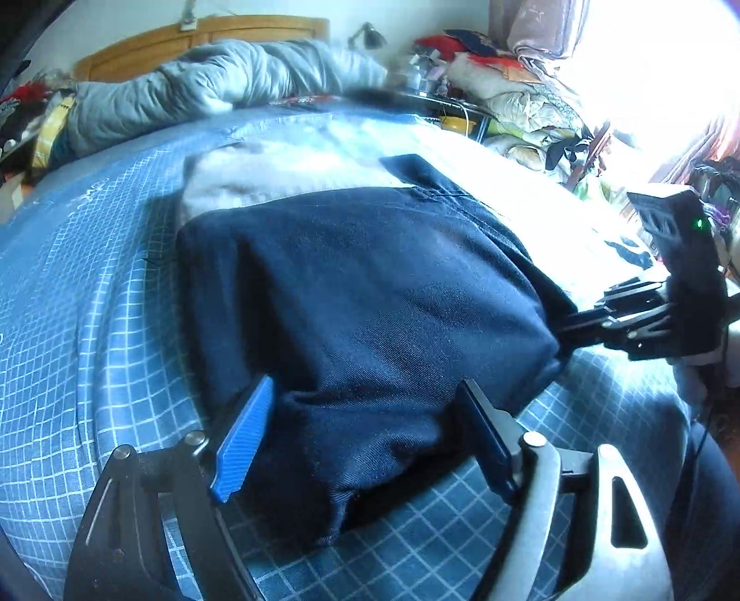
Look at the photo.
### What's the distance to the point at (455, 138) from the camera position (millimeters)? Number only.
680

### Depth reading at the point at (416, 377) (millimeters)? Number only.
110

### Measure how far the point at (455, 138) and the point at (473, 335) are from each other. I need it in millimeters. Number only.
761

### Roughly how far is the point at (487, 93) from the point at (340, 440) in the actual scene (millimeters)? Number only.
1867

### What's the 3D distance the point at (491, 108) to the point at (416, 377) (millimeters)? Number only.
1801

